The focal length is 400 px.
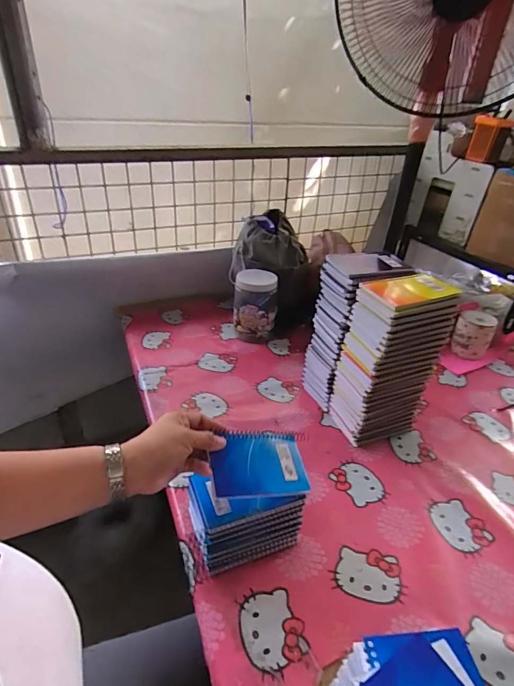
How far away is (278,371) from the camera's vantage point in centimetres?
87.9

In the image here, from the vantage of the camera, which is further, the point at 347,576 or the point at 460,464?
the point at 460,464

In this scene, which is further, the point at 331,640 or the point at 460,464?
the point at 460,464

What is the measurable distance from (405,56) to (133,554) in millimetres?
1412

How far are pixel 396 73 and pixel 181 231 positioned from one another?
58.8 cm

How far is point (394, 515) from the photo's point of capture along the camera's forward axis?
0.60 metres

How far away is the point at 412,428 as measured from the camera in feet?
2.46

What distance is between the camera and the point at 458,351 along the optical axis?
0.97 metres

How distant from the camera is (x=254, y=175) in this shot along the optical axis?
1073mm

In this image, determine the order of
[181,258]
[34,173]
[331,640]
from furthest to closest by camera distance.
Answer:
[181,258], [34,173], [331,640]

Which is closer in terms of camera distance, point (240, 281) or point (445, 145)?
point (240, 281)

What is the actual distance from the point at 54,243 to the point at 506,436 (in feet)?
3.44

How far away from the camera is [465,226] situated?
1.15 meters

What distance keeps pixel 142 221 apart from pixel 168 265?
13.2cm

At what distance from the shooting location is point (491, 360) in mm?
963

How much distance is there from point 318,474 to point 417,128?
2.450 ft

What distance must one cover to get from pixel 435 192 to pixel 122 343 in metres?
1.02

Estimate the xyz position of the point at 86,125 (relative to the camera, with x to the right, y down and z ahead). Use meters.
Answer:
(-0.887, -1.132, 2.053)

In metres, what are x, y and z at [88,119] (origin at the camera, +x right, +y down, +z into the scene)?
(-0.860, -1.139, 2.017)

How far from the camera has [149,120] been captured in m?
2.06

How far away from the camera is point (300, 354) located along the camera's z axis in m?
0.95

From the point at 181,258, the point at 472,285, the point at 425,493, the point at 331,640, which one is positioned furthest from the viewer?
the point at 472,285

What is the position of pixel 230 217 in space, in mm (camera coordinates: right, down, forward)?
(-76, -347, 1100)
